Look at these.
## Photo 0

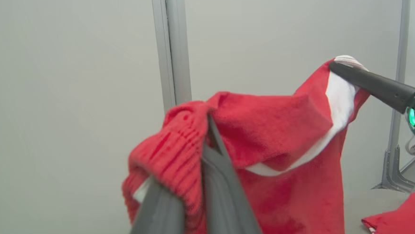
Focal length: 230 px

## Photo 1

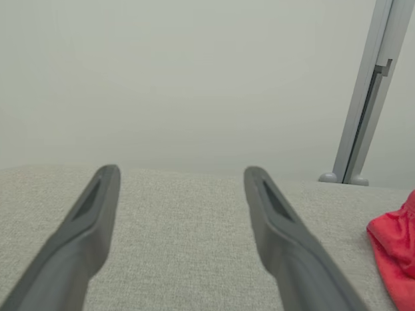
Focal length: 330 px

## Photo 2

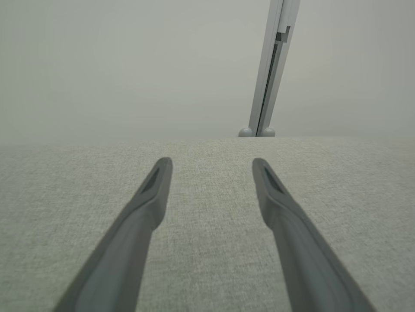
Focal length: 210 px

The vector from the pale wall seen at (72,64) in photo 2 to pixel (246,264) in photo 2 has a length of 526 mm.
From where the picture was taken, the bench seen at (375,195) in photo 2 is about 184 mm away.
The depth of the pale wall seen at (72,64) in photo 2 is 458 mm.
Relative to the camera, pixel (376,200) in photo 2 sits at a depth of 178 mm.
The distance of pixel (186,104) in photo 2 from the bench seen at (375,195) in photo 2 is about 441 mm.
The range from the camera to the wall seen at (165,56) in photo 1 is 679 mm.
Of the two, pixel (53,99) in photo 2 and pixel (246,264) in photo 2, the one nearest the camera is pixel (246,264) in photo 2.
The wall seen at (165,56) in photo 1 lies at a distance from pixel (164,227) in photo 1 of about 446 mm.
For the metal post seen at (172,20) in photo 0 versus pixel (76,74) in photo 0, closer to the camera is pixel (76,74) in photo 0.
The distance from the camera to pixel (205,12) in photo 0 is 483 mm.
